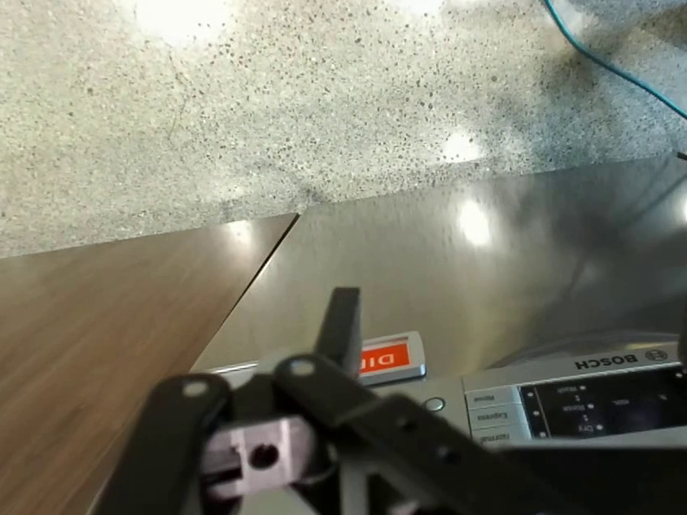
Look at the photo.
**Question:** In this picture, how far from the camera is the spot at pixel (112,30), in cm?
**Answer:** The camera is 101.9 cm from the spot at pixel (112,30).

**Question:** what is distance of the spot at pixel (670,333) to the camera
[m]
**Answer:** I'd estimate 0.368 m.

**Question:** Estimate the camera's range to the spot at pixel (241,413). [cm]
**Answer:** 11.3 cm.

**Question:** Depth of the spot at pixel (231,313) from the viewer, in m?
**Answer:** About 0.572 m from the camera.

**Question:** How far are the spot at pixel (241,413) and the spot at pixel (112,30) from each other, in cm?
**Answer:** 105.2 cm

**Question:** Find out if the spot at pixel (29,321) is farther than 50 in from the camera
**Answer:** no

